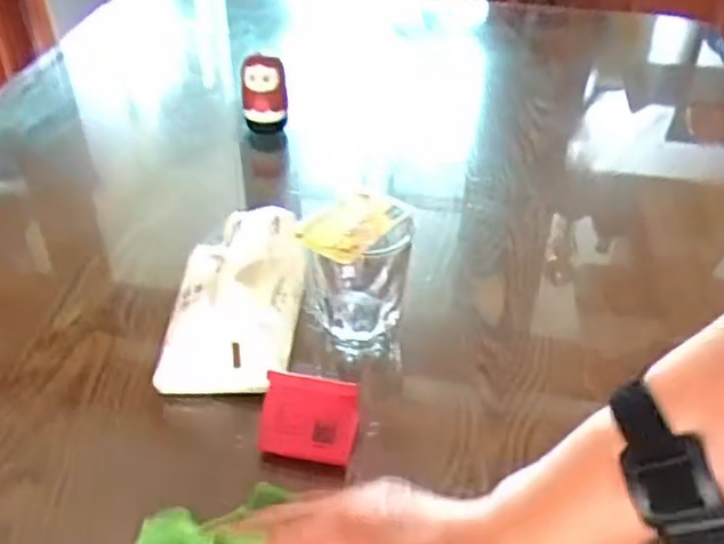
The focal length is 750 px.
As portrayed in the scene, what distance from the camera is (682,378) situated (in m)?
0.326

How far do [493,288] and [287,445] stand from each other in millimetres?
242

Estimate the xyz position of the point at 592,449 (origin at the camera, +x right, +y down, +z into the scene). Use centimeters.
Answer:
(10.3, 8.0, 33.8)

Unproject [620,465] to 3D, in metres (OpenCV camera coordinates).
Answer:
(0.113, 0.085, 0.329)

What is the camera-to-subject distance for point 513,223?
0.726 m

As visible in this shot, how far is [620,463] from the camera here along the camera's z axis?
1.080 ft

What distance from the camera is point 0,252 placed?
8.122ft

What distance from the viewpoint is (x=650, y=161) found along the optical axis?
220.1 centimetres

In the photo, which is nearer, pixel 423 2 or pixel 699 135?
pixel 423 2

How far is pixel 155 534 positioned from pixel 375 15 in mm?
1051

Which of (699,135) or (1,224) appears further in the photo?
(1,224)

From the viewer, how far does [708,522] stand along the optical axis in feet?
1.050

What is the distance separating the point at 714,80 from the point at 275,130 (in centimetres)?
155.7

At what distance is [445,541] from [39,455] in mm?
277

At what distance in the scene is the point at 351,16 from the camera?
1274mm

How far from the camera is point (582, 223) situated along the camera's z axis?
2269 millimetres

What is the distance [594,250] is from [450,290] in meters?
1.802

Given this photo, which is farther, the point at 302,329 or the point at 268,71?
the point at 268,71

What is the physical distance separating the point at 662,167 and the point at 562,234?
360mm

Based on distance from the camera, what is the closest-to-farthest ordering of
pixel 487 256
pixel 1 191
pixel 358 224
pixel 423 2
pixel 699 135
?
pixel 358 224 → pixel 487 256 → pixel 423 2 → pixel 699 135 → pixel 1 191

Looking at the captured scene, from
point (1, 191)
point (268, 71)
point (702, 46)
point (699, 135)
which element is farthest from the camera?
point (1, 191)

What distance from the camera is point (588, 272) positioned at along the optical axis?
2333 millimetres

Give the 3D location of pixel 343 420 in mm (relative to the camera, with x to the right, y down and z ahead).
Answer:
(-12, 93, 475)
